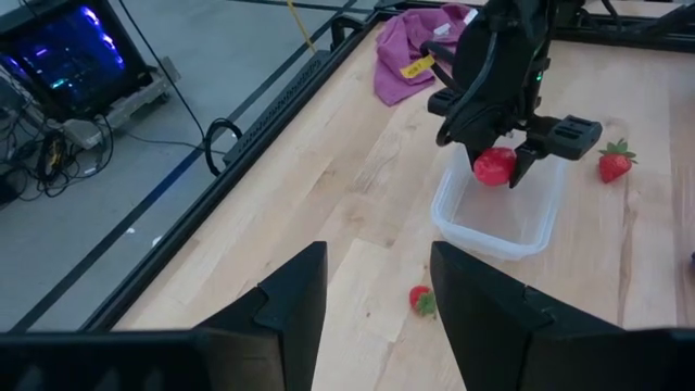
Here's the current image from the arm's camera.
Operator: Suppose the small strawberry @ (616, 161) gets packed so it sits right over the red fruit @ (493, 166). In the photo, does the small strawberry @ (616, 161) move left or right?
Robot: left
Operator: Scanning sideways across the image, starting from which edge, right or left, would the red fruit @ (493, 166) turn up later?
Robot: left
